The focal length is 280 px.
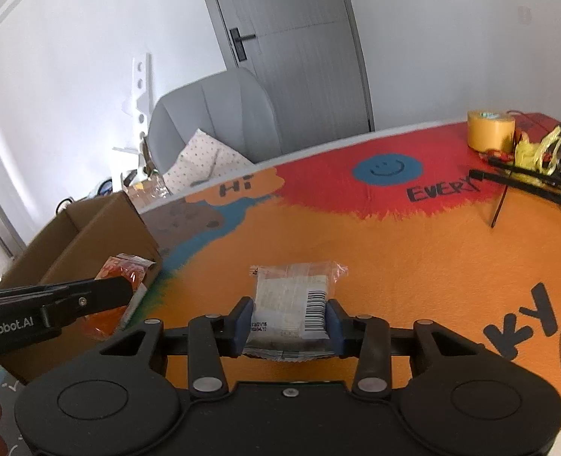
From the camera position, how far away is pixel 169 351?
0.281 feet

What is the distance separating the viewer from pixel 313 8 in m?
1.350

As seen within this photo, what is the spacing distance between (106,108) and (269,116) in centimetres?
140.0

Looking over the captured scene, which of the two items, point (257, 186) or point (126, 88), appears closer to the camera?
point (257, 186)

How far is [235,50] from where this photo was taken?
1475mm

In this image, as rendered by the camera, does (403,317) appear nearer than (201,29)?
Yes

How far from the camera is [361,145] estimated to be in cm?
42.4

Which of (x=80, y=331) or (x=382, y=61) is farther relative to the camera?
(x=382, y=61)

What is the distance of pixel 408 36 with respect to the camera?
95.2cm

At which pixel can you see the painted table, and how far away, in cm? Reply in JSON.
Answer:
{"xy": [415, 251], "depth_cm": 22.3}

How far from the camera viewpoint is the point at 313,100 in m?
1.720

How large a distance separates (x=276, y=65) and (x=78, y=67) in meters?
1.384

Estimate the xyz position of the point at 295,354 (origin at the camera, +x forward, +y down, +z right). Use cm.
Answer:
(12.2, 5.9, 0.7)

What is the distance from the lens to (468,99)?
764 mm

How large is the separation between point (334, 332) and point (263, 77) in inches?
71.01

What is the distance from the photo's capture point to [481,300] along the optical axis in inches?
6.48

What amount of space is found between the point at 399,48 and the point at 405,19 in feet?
0.622

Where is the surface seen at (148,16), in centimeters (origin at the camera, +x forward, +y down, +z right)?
(124.0, -133.1, -84.3)
